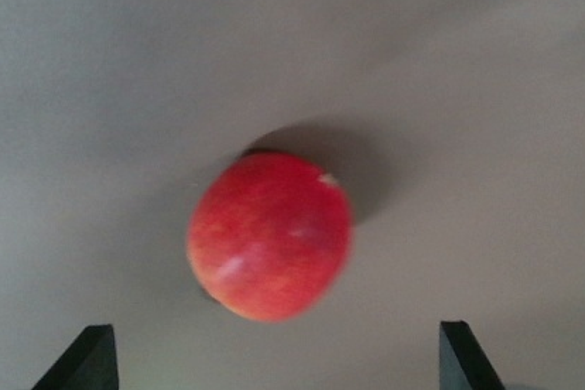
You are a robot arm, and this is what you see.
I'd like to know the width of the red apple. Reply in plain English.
It's about 7.0 cm across.
